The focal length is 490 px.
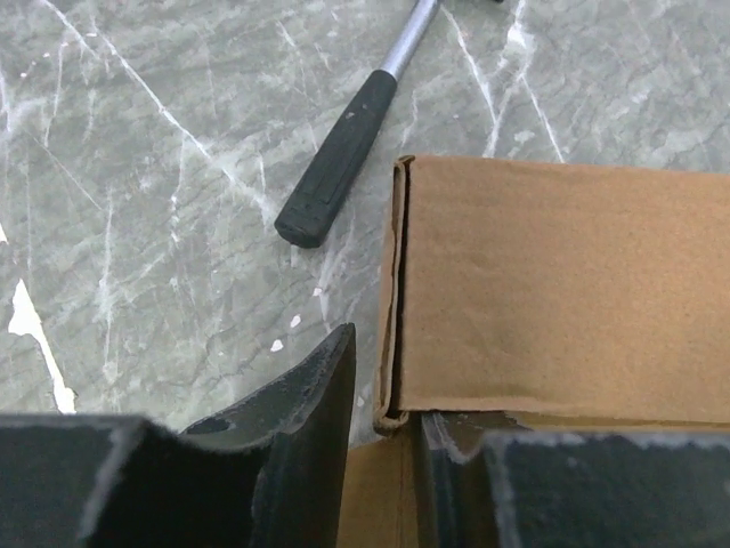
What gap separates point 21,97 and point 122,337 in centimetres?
12.2

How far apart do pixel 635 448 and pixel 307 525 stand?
0.062 meters

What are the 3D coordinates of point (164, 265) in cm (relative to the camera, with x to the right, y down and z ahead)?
(-7.4, -0.3, 19.0)

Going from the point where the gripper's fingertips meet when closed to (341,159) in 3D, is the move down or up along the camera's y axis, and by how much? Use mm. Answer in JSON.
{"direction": "up", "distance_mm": 62}

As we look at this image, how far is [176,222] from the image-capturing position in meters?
0.196

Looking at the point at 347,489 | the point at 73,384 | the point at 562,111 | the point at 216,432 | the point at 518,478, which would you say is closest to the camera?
the point at 518,478

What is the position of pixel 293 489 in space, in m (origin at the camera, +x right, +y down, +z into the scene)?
(-0.010, 0.030, 0.069)

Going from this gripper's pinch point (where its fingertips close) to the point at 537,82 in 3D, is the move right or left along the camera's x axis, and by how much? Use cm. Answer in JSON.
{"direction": "right", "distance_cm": 7.2}

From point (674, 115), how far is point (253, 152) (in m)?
0.183

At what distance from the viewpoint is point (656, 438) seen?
0.032m

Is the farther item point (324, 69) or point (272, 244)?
point (324, 69)

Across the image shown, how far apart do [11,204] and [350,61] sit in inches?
5.88

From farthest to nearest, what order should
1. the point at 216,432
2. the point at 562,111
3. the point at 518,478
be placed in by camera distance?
the point at 562,111 > the point at 216,432 > the point at 518,478

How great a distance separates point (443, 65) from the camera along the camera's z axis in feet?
0.722

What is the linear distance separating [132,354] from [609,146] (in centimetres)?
20.4

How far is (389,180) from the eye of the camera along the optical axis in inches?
7.84

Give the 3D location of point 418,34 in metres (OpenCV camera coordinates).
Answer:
(0.024, -0.105, 0.216)

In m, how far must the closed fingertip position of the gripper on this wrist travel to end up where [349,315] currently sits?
0.033

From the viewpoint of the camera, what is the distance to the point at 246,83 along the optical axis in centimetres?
21.9

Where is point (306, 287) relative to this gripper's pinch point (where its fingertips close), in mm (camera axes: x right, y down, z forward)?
(-27, -14, 35)

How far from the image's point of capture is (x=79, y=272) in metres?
0.190

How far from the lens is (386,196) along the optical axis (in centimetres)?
19.7

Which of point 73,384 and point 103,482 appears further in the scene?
point 73,384

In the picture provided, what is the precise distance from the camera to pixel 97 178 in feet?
0.670

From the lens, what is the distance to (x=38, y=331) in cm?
18.2

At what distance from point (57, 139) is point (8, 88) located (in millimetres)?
37
